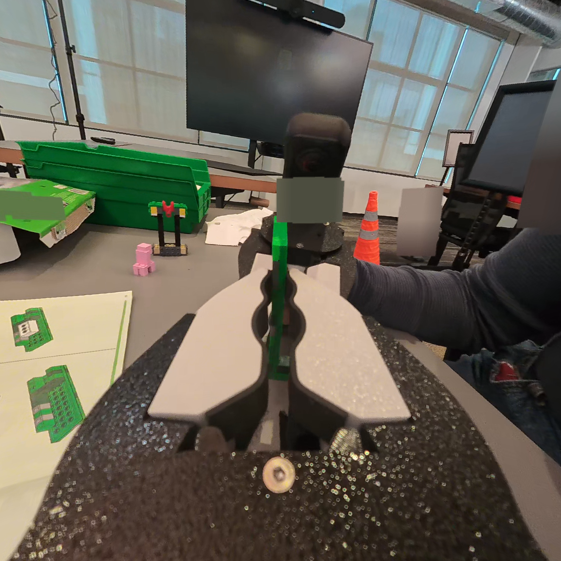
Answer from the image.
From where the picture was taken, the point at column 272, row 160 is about 3.888 m away.
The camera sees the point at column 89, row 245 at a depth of 0.423 m.
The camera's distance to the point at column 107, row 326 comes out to 0.254 m.
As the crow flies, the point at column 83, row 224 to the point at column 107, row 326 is 0.355 m.
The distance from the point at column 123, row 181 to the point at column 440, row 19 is 5.611 m.
